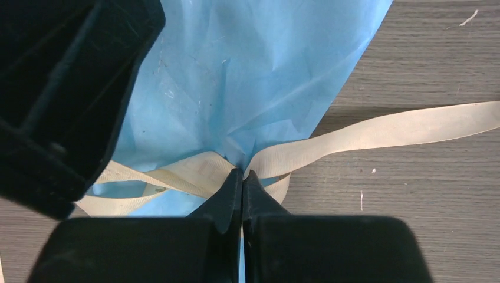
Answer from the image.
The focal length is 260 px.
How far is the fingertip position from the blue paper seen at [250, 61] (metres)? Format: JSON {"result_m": 0.070}
